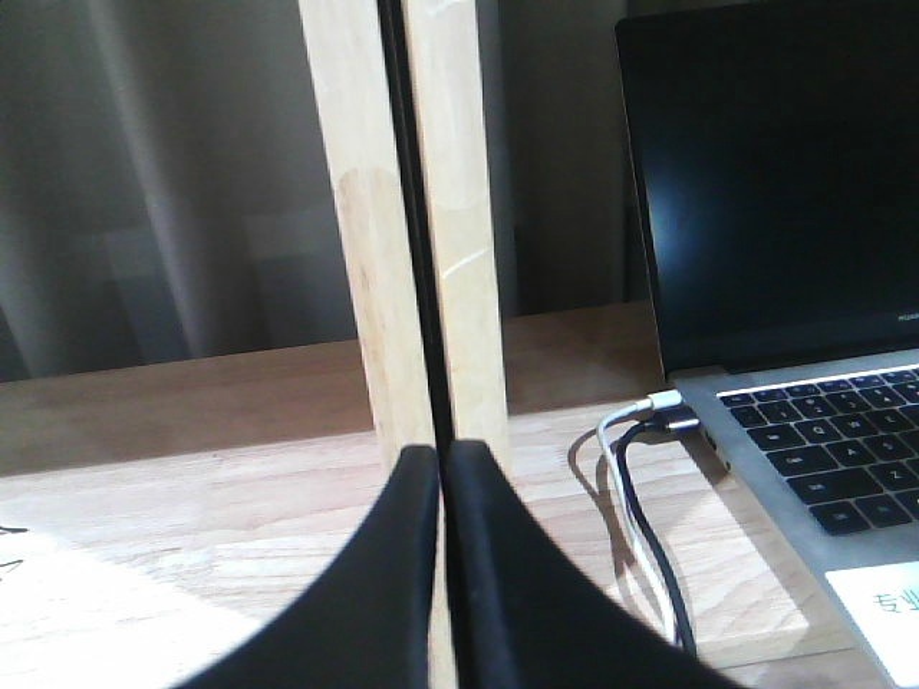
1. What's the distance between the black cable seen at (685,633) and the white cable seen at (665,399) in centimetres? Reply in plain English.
The black cable seen at (685,633) and the white cable seen at (665,399) sit about 15 cm from each other.
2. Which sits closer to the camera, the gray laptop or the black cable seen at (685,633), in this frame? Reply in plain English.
In the comparison between the gray laptop and the black cable seen at (685,633), the closer to the camera is the black cable.
